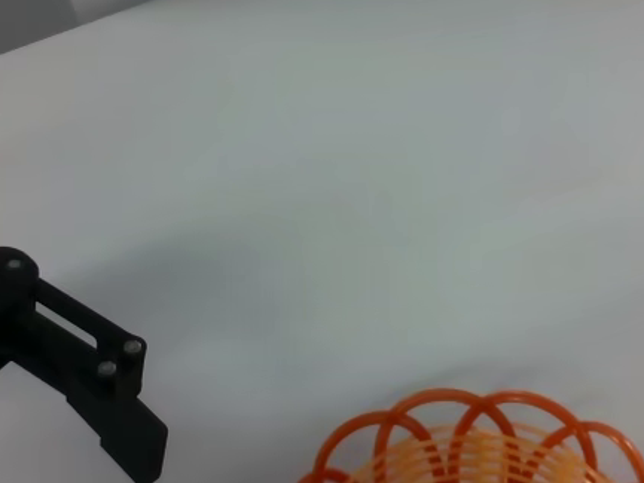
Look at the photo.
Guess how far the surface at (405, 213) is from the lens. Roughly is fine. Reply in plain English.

Roughly 17 in from the viewpoint.

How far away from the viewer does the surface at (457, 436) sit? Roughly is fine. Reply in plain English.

The depth is 11 in.

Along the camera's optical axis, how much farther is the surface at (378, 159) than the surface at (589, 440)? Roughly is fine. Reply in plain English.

It's 7 in deeper.

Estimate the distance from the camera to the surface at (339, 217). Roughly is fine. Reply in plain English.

About 17 in from the camera.

